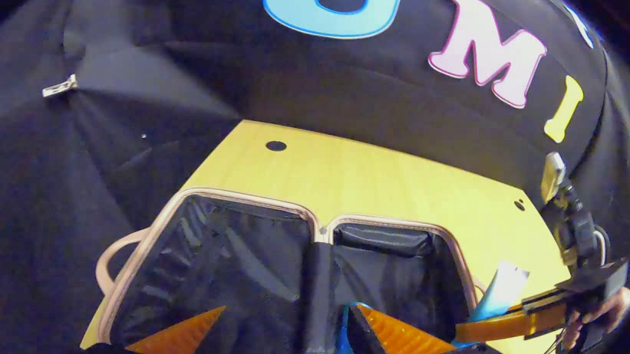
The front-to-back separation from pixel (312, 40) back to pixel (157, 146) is 15.8 centimetres.
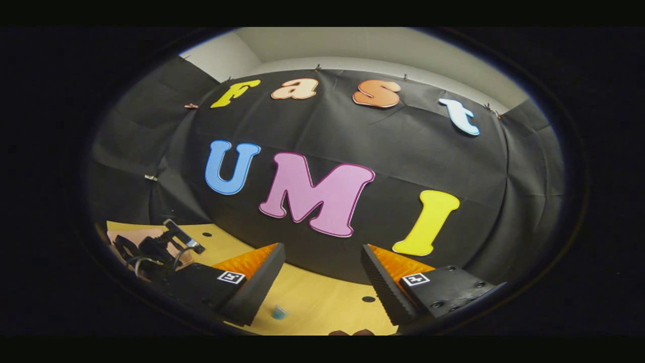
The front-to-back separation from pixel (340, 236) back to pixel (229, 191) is 13.4 centimetres.
